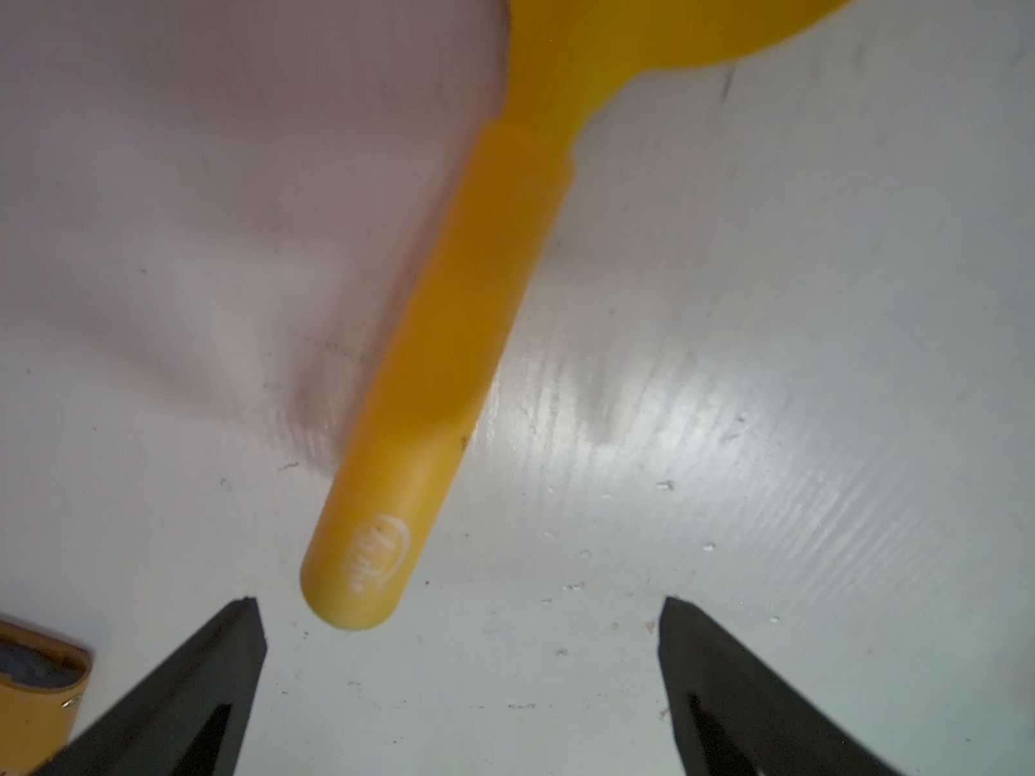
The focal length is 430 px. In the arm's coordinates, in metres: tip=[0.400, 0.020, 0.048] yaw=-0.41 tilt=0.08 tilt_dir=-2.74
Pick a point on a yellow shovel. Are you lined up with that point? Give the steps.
Yellow shovel: pixel (437, 377)
Going straight down, the gripper lands at: (462, 503)
Error right in the image ≈ -0.004 m
Error up in the image ≈ 0.052 m
Image right, in the arm's axes = (cos(yaw), sin(yaw)) = (cos(-0.41), sin(-0.41)) = (0.917, -0.399)
Image up, in the arm's axes = (-sin(yaw), cos(yaw)) = (0.399, 0.917)
Move = error right × image right + error up × image up = -0.004 × (0.917, -0.399) + 0.052 × (0.399, 0.917) = (0.017, 0.049) m
Goal = tip + move = (0.400, 0.020) + (0.017, 0.049) = (0.417, 0.069) m
Distance to move = √(0.017² + 0.049²) = 0.052 m
Lined up (within 0.02 m)? 0.052 ≥ 0.02, so no
